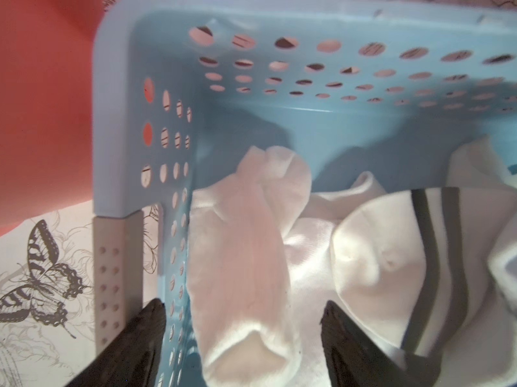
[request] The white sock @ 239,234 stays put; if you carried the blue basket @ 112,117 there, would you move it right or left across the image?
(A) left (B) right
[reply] B
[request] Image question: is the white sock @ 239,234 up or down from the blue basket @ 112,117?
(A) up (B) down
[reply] B
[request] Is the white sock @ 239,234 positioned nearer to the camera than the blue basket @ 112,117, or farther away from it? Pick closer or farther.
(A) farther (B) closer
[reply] A
